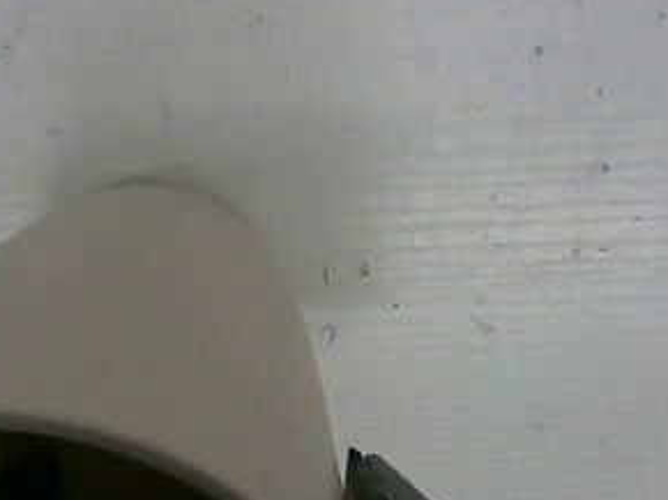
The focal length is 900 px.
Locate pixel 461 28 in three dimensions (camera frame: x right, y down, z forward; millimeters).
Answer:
(24, -41, 180)

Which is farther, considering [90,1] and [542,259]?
[542,259]

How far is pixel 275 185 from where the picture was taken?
0.615 ft

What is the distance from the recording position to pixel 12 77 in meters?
0.18

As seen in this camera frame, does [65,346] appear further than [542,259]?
No

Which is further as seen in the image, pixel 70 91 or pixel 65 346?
pixel 70 91

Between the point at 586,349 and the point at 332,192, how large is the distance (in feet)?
0.22

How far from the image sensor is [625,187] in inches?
7.57

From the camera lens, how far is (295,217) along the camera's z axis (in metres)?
0.19

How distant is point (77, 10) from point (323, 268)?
0.233 ft

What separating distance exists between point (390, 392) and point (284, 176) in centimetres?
5.6

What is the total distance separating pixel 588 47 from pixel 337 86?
4.8cm

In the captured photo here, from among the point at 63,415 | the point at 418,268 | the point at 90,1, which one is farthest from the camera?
the point at 418,268

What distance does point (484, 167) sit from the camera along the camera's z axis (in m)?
0.19

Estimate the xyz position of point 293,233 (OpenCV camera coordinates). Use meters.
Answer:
(-0.009, -0.003, 0.191)

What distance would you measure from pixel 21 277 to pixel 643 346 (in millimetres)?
140

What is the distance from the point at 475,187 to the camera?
190 mm

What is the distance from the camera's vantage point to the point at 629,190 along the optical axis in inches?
7.58

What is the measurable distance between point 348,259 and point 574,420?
0.219 feet

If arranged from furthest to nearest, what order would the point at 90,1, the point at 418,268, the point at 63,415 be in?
the point at 418,268
the point at 90,1
the point at 63,415

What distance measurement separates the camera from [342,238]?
0.19 m

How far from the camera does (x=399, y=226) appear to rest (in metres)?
0.19

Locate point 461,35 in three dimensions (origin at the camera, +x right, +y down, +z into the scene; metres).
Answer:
(0.024, -0.040, 0.180)
